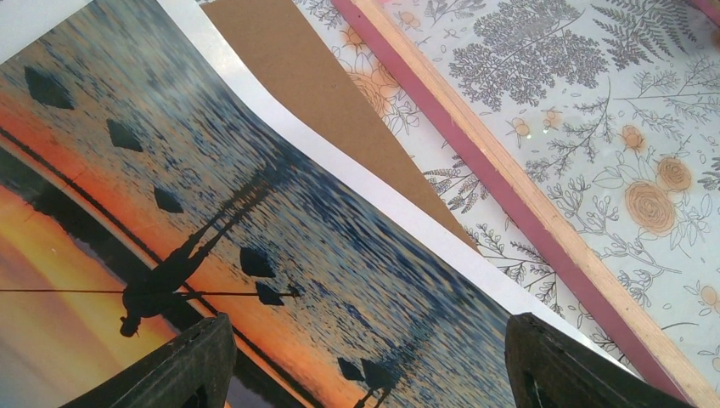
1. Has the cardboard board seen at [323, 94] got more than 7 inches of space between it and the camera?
yep
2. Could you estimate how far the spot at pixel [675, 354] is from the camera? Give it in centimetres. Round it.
20 centimetres
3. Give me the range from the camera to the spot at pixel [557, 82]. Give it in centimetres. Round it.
28 centimetres
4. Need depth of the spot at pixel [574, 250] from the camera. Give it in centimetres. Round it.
21 centimetres
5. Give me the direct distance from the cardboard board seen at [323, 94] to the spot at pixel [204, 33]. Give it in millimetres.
76 millimetres
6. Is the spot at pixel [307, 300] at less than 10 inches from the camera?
yep
